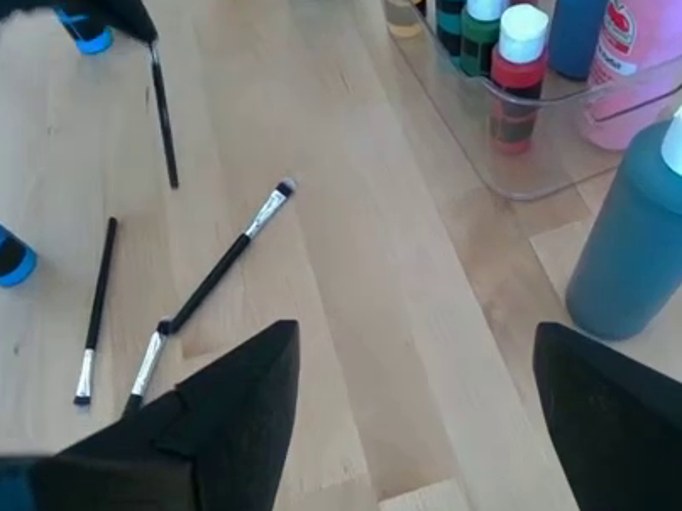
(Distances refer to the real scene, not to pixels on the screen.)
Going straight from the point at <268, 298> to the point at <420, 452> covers 5.4 inches.
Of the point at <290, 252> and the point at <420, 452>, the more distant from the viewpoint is the point at <290, 252>.
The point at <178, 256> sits 15.5 inches from the camera.
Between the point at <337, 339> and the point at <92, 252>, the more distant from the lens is the point at <92, 252>.
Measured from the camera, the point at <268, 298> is 14.4 inches away.
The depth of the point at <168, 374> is 13.9 inches.
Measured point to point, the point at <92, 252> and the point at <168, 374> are 4.7 inches apart.
